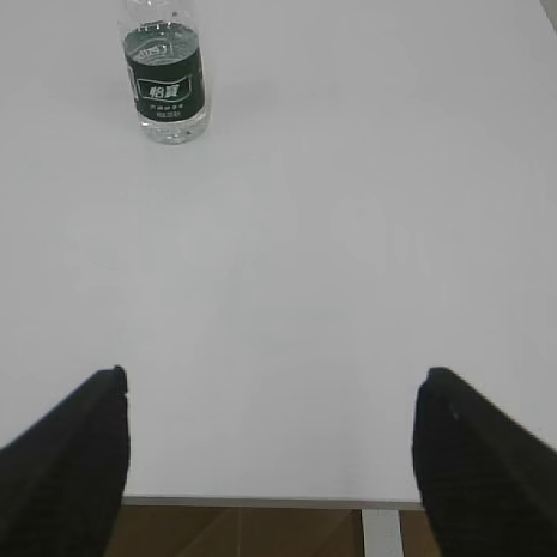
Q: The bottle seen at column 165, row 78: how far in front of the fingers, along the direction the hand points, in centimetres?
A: About 38.5 centimetres along the axis.
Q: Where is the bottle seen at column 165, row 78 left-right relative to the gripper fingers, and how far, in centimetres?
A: For the bottle seen at column 165, row 78: 7.3 centimetres to the left.
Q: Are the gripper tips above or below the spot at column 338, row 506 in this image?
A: In the image, the gripper tips are above the spot at column 338, row 506.
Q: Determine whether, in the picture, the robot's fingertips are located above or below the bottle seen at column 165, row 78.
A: In the picture, the robot's fingertips are below the bottle seen at column 165, row 78.
